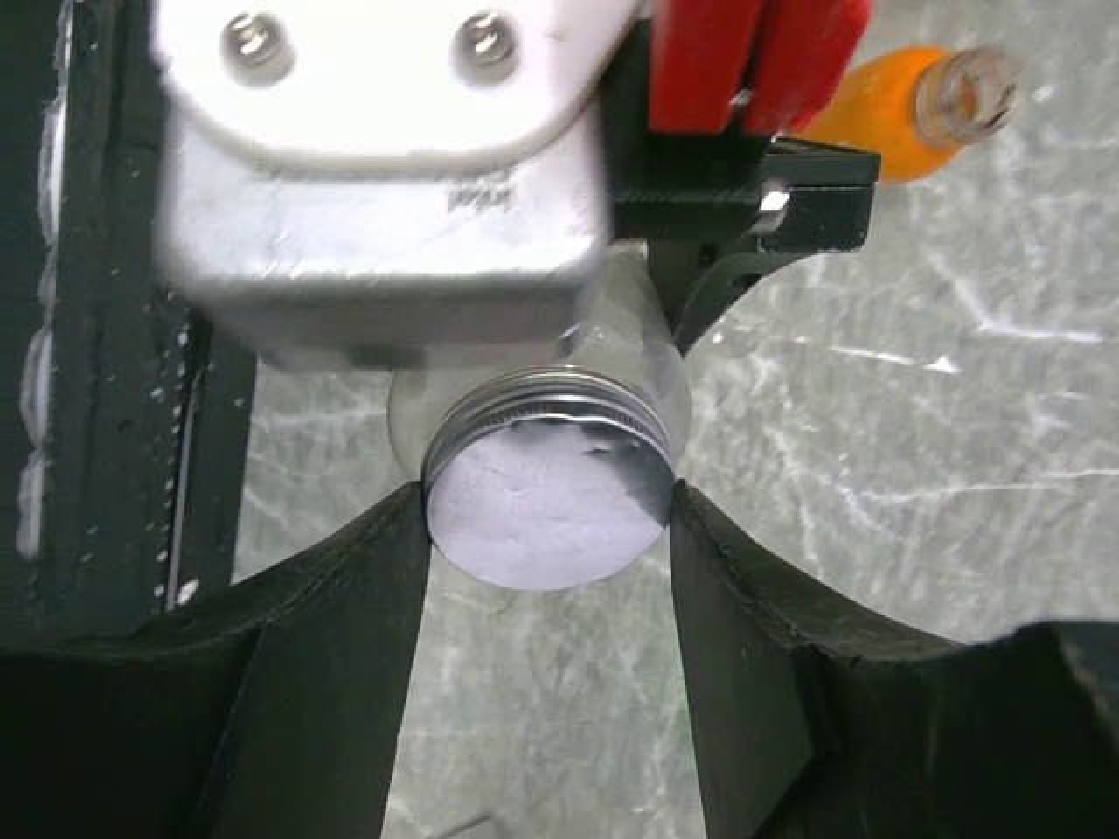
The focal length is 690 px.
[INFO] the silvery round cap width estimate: 4.9 cm
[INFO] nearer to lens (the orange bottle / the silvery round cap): The silvery round cap
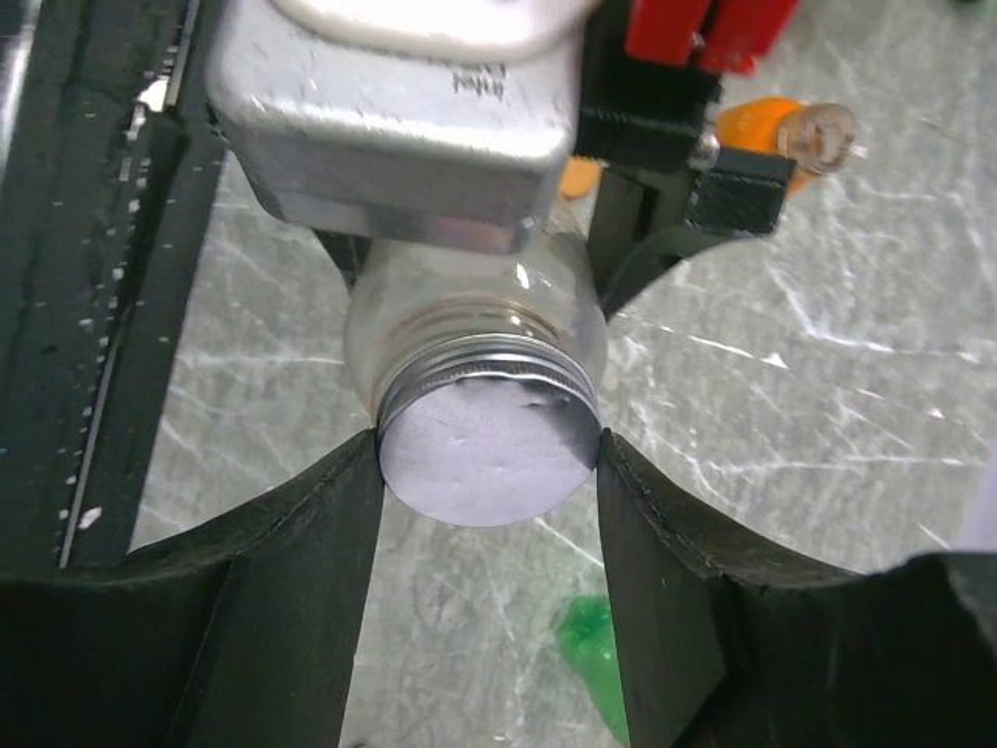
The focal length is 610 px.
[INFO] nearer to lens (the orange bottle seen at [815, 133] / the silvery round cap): The silvery round cap
